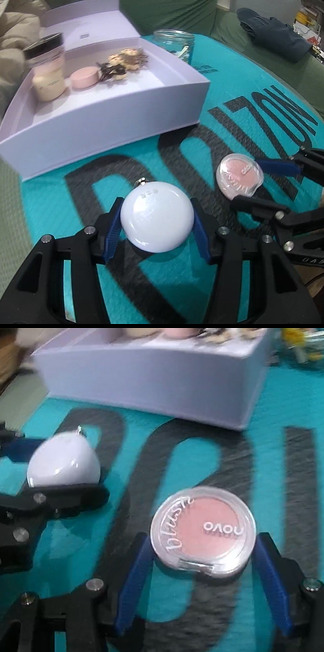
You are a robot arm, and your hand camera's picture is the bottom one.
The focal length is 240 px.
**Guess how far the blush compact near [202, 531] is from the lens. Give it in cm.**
That's 12 centimeters.

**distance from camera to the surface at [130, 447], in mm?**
Around 178 millimeters.

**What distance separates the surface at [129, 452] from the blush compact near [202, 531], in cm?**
Around 9 centimeters.

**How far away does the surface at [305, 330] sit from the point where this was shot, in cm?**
Maybe 17 centimeters.

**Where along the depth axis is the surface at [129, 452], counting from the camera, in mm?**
176 millimeters from the camera.

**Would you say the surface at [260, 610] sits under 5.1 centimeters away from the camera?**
Nope.

